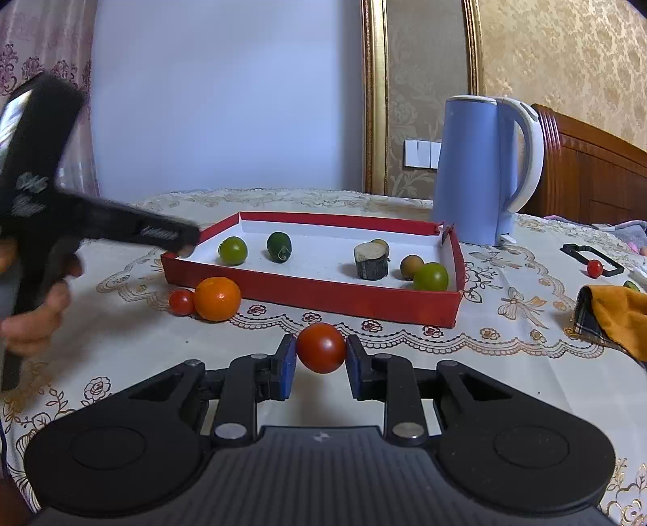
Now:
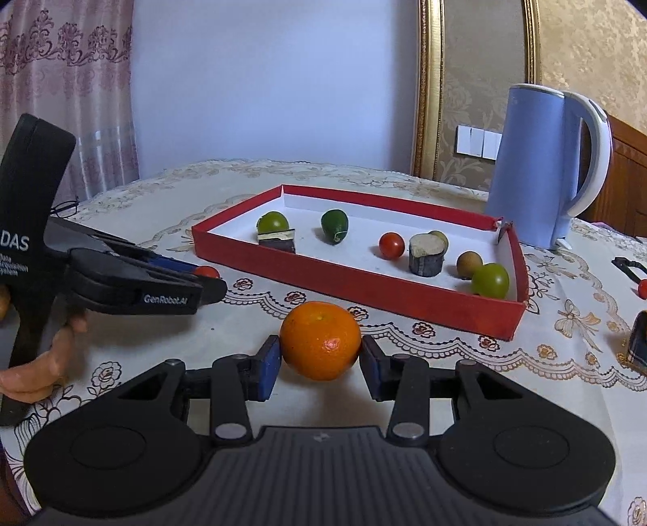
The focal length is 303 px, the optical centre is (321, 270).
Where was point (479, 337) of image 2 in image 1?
[423, 327]
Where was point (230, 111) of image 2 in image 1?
[186, 143]
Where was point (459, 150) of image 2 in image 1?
[408, 163]
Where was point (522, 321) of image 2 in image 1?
[462, 309]
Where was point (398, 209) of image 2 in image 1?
[346, 225]
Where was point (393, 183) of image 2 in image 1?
[344, 201]
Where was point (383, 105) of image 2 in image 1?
[332, 127]
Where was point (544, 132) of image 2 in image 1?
[479, 138]
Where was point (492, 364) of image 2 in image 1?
[436, 348]
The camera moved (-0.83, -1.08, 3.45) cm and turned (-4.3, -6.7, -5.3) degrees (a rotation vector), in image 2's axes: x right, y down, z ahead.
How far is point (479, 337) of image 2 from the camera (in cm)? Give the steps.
In image 1: (423, 327)
Lens distortion: too large to triangulate
Depth ≈ 20.3 cm
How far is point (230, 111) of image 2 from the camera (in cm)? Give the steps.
In image 1: (186, 143)
Lens distortion: too large to triangulate
Depth ≈ 100.6 cm
